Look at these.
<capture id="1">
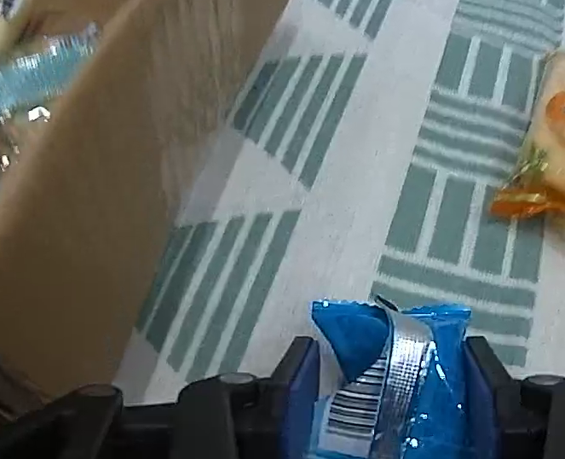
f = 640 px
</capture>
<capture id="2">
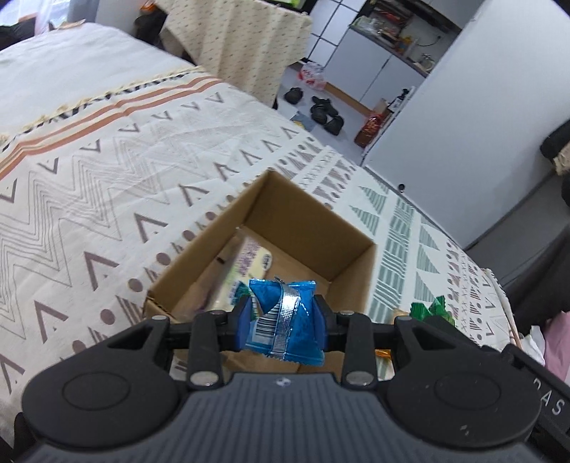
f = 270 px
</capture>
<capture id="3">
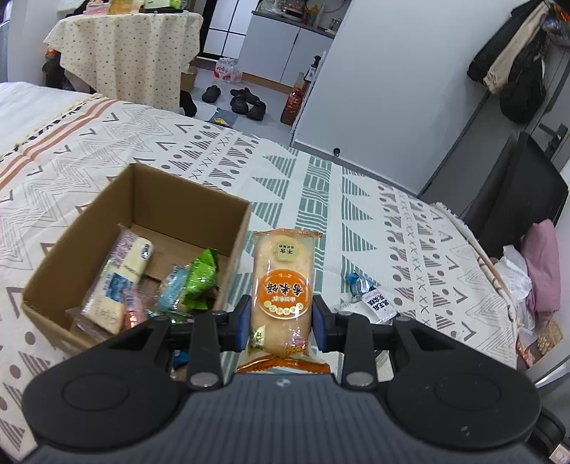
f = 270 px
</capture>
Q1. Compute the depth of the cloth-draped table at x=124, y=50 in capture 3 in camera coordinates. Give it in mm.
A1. 527 millimetres.

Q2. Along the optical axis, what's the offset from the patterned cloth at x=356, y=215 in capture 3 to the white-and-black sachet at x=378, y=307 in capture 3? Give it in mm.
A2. -187 millimetres.

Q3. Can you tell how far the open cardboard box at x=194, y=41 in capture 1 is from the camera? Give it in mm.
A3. 150 millimetres.

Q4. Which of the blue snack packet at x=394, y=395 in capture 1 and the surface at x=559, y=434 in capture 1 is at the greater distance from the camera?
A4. The blue snack packet at x=394, y=395 in capture 1.

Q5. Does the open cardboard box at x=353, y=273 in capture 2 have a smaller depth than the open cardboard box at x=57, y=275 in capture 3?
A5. No.

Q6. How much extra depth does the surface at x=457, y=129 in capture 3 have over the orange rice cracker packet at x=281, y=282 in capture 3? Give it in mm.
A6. 1084 millimetres.

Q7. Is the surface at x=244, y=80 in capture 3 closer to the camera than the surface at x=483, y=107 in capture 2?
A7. No.

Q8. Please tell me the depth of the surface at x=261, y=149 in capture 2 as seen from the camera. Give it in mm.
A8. 489 millimetres.

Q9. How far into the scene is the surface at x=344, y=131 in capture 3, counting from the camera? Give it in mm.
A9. 1432 millimetres.

